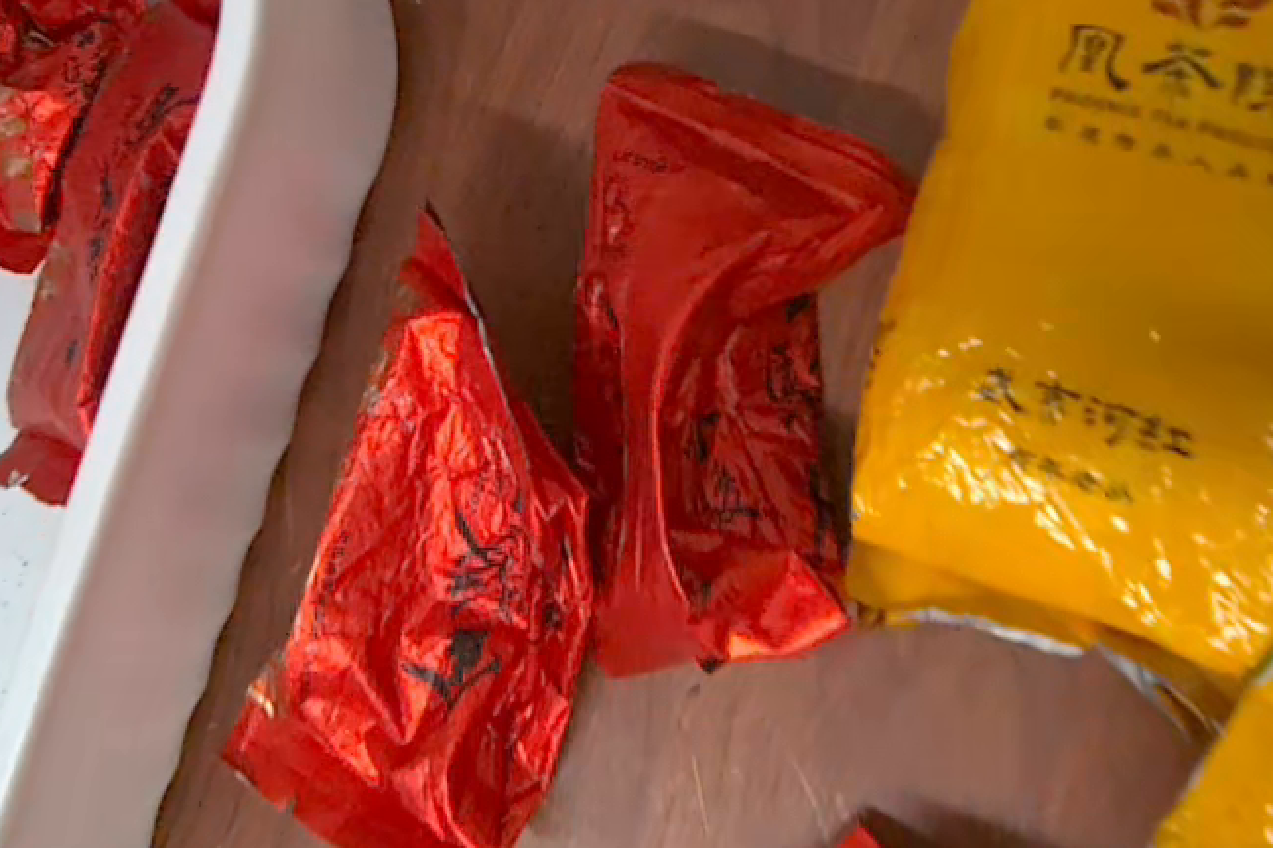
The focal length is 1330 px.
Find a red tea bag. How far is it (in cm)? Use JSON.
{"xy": [399, 738], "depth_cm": 21.8}
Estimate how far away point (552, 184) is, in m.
0.23
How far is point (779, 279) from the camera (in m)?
0.19
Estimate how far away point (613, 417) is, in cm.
20.0
